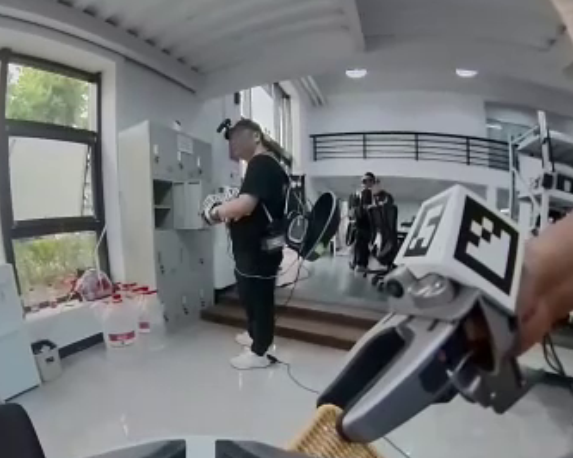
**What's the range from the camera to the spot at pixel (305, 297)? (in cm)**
Its depth is about 307 cm.

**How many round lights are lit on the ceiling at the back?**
Two lights

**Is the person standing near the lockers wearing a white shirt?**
No, their shirt is black.

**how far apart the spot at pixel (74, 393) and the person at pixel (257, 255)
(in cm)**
Approximately 149 cm.

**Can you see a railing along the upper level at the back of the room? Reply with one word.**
Yes

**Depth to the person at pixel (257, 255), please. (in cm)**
I'd estimate 159 cm.

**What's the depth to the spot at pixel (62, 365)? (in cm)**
Close to 125 cm.

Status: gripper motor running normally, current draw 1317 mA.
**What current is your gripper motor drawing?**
1317 mA

